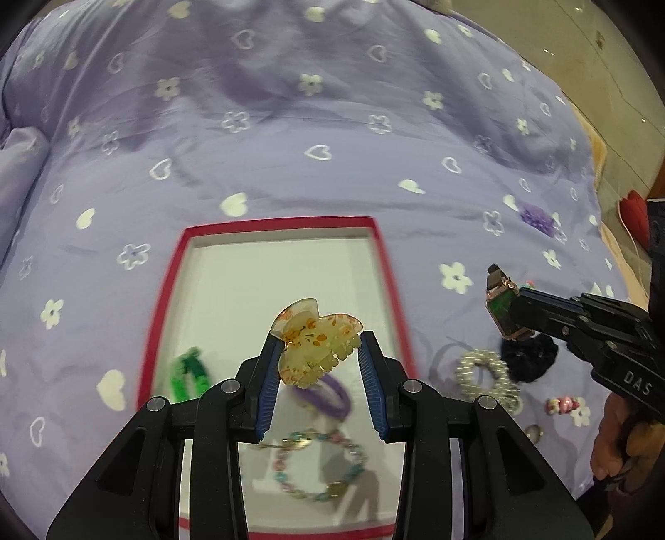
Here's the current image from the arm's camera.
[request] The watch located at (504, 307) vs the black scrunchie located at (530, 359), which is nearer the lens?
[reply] The nearer one is the watch.
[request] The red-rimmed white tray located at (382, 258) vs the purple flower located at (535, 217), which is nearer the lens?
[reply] The nearer one is the red-rimmed white tray.
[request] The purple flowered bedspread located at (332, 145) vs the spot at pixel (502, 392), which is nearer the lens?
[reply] The nearer one is the spot at pixel (502, 392).
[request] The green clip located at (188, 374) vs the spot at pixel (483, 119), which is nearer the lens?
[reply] The nearer one is the green clip located at (188, 374).
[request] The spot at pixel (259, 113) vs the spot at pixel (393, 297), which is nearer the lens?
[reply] The nearer one is the spot at pixel (393, 297).
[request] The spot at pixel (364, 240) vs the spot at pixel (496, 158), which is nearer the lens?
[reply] The nearer one is the spot at pixel (364, 240).
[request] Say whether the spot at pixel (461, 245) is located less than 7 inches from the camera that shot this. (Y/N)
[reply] N
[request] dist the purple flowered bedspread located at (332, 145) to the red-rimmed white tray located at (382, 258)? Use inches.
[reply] The distance is about 8.8 inches.
